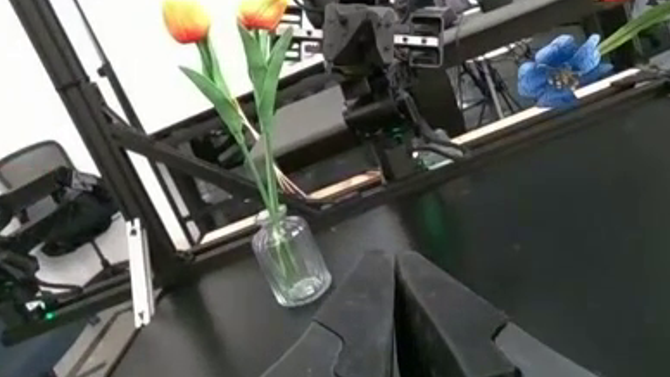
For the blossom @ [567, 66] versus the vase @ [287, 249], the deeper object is the vase.
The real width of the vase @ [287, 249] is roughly 2.4 inches.
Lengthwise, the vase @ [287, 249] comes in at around 3.7 inches.
